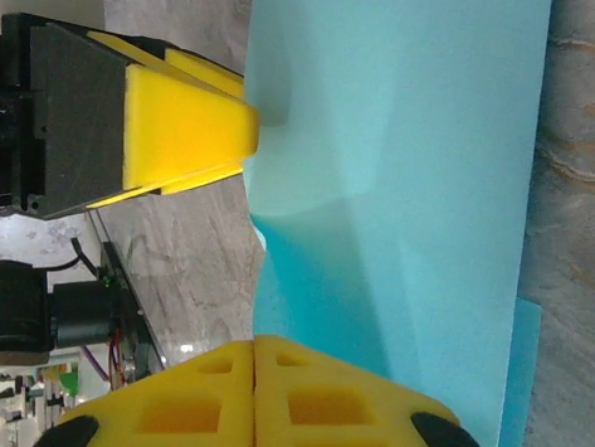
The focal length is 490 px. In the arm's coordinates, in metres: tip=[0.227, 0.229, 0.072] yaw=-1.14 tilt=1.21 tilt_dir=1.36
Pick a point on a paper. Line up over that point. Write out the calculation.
Paper: pixel (411, 125)
Going straight down, the gripper lands at: (436, 338)
Error right in the image ≈ -0.001 m
Error up in the image ≈ 0.051 m
Image right, in the arm's axes = (cos(yaw), sin(yaw)) = (cos(-1.14), sin(-1.14)) = (0.418, -0.909)
Image up, in the arm's axes = (-sin(yaw), cos(yaw)) = (0.909, 0.418)
Move = error right × image right + error up × image up = -0.001 × (0.418, -0.909) + 0.051 × (0.909, 0.418) = (0.046, 0.022) m
Goal = tip + move = (0.227, 0.229) + (0.046, 0.022) = (0.273, 0.251) m
Length of the move = √(0.046² + 0.022²) = 0.051 m
Lined up already (within 0.02 m)? 0.051 ≥ 0.02, so no
